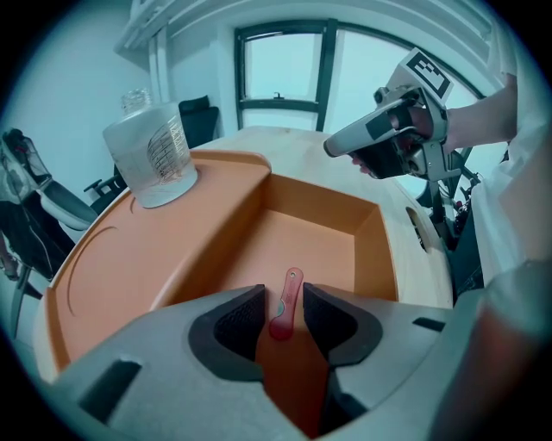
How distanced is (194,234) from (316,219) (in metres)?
0.128

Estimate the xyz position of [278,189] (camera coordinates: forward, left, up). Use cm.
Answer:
(14.2, 0.1, 3.5)

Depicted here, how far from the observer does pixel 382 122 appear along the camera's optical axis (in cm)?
8.1

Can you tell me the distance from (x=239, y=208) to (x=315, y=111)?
4.694 feet

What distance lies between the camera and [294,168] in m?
0.290

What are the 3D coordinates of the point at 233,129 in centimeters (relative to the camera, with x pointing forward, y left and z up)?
(122.4, 50.8, 100.3)

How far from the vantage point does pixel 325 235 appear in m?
0.149

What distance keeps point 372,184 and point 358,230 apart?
0.199 metres

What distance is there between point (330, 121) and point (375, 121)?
4.540ft

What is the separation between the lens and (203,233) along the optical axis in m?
0.073

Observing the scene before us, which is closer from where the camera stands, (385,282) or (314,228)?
(385,282)

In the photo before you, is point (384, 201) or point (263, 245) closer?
point (263, 245)

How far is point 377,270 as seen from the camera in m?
0.089

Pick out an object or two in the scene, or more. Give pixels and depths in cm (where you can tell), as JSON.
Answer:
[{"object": "glass jar", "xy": [154, 151]}, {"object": "red utility knife", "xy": [288, 282]}, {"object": "orange box", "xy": [321, 205], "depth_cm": 13.9}]

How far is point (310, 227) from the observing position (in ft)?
0.508

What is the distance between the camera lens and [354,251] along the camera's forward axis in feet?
0.449

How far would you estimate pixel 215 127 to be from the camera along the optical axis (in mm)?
1006

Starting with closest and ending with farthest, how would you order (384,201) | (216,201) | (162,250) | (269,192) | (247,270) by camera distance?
(162,250), (216,201), (247,270), (269,192), (384,201)
